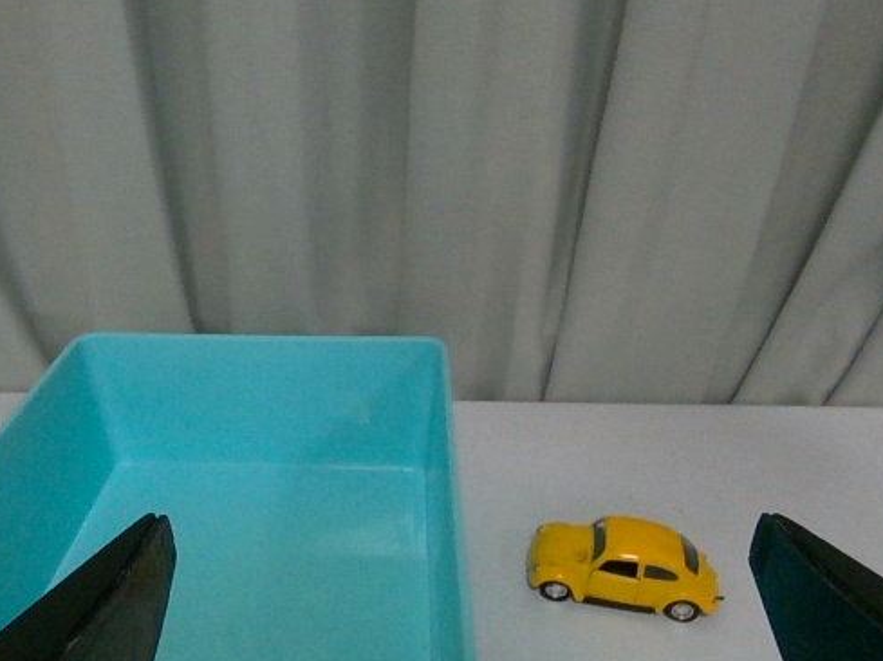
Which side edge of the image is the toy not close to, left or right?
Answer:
Left
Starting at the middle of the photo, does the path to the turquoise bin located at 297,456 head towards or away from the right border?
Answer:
Away from
